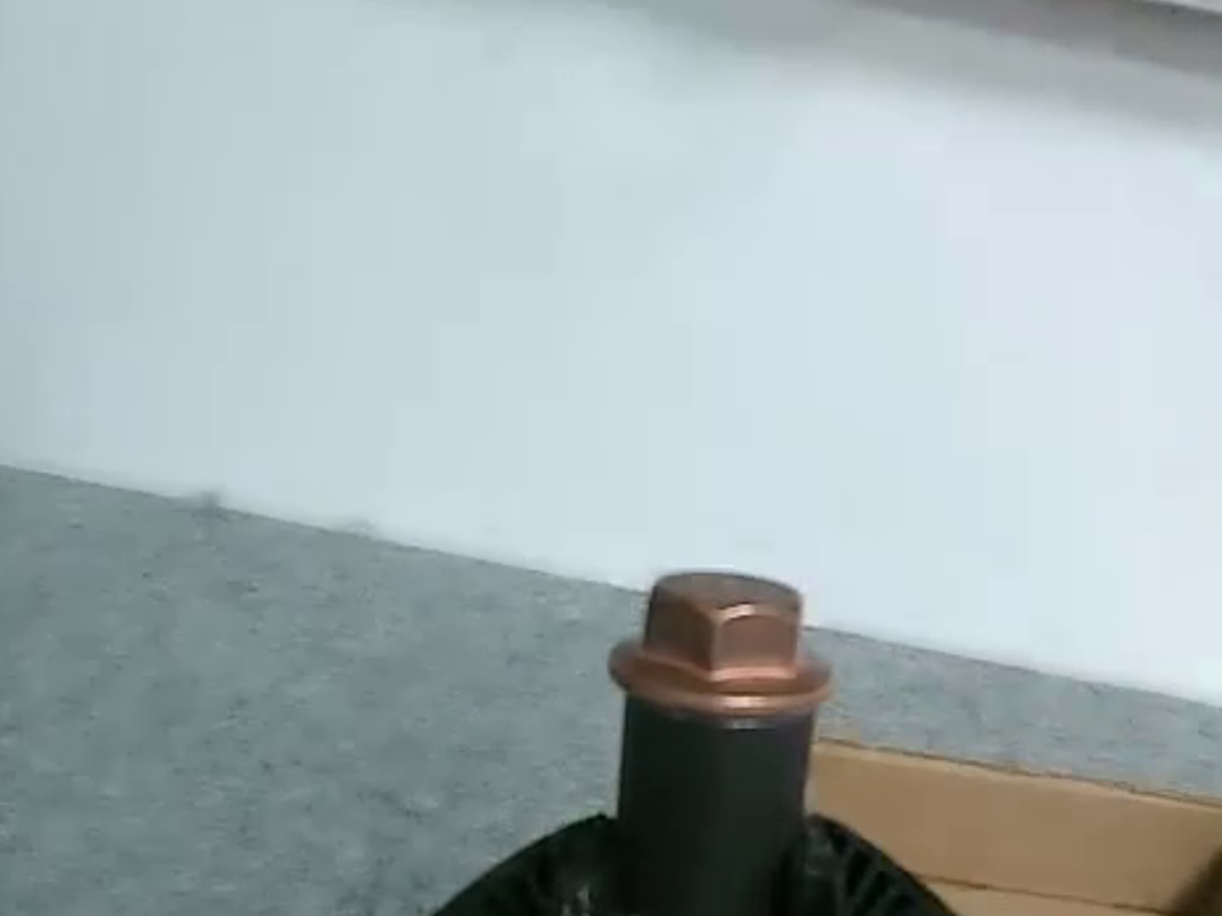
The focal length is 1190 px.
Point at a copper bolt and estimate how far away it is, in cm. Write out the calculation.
Pixel: (719, 650)
Opposite edges: (719, 574), (719, 714)
Span in pixels = 714 - 574 = 140 px
Physical span ~ 1.4 cm
Distance from the camera = focal length * physical span / span in pixels = 1190 * 1.4 / 140 = 11.9 cm
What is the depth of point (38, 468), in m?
0.48
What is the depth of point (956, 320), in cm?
42.2
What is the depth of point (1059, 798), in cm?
33.0
